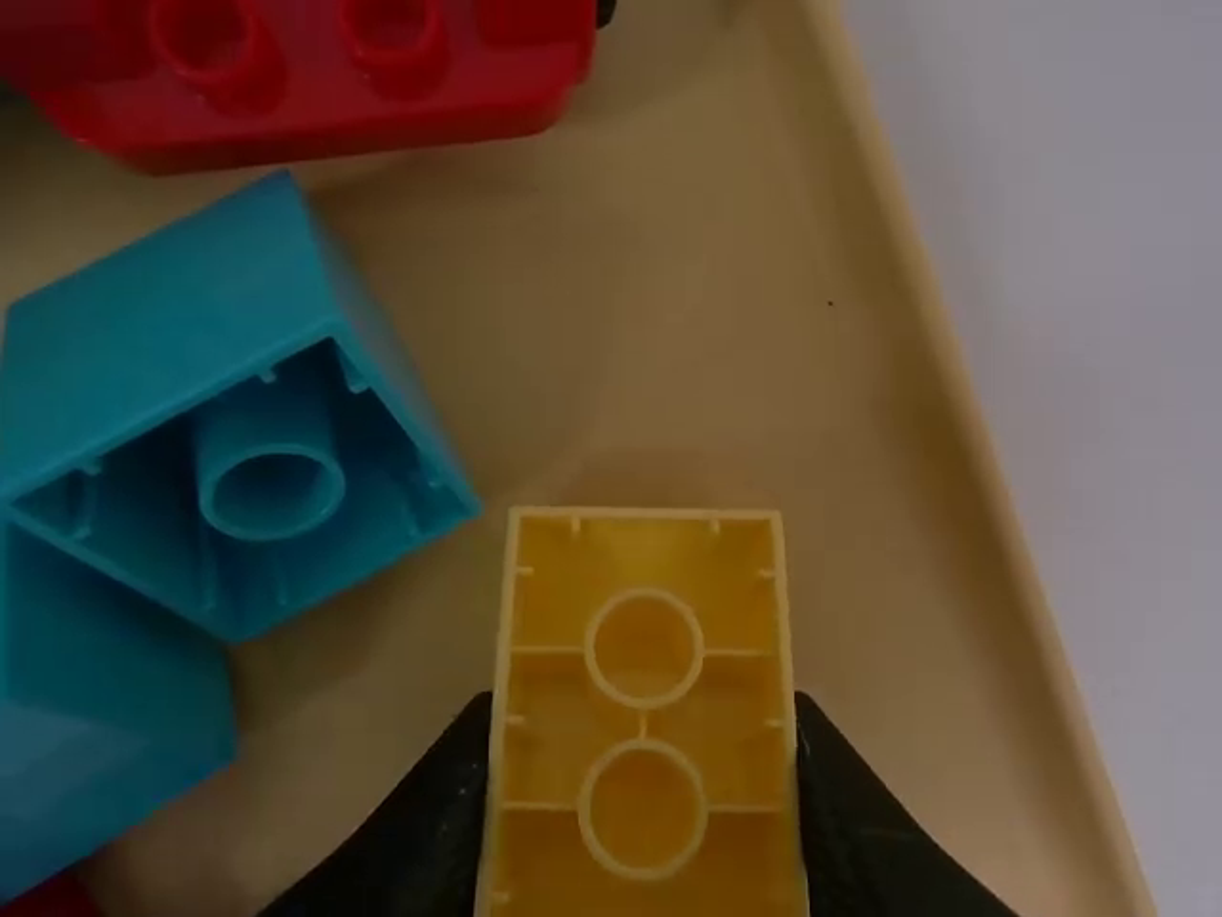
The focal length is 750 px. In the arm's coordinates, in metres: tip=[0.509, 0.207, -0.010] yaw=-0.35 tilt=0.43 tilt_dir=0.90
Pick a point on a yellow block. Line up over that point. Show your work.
Yellow block: pixel (642, 711)
Spot straight below the gripper: (631, 736)
Error right in the picture ~ -0.001 m
Error up in the picture ~ 0.008 m
Picture right, in the arm's axes = (cos(yaw), sin(yaw)) = (cos(-0.35), sin(-0.35)) = (0.939, -0.343)
Picture up, in the arm's axes = (-sin(yaw), cos(yaw)) = (0.343, 0.939)
Move = error right * picture right + error up * picture up = -0.001 * (0.939, -0.343) + 0.008 * (0.343, 0.939) = (0.002, 0.008) m
New position = tip + move = (0.509, 0.207) + (0.002, 0.008) = (0.511, 0.215) m
Length of the move = sqrt(0.002**2 + 0.008**2) = 0.008 m
Already lined up (within 0.02 m)? 0.008 < 0.02, so yes
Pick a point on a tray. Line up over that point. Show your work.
Tray: pixel (955, 404)
Spot straight below the gripper: (631, 736)
Error right in the picture ~ 0.045 m
Error up in the picture ~ 0.042 m
Picture right, in the arm's axes = (cos(yaw), sin(yaw)) = (cos(-0.35), sin(-0.35)) = (0.939, -0.343)
Picture up, in the arm's axes = (-sin(yaw), cos(yaw)) = (0.343, 0.939)
Move = error right * picture right + error up * picture up = 0.045 * (0.939, -0.343) + 0.042 * (0.343, 0.939) = (0.057, 0.024) m
New position = tip + move = (0.509, 0.207) + (0.057, 0.024) = (0.566, 0.231) m
Length of the move = sqrt(0.057**2 + 0.024**2) = 0.062 m
Already lined up (within 0.02 m)? 0.062 >= 0.02, so no
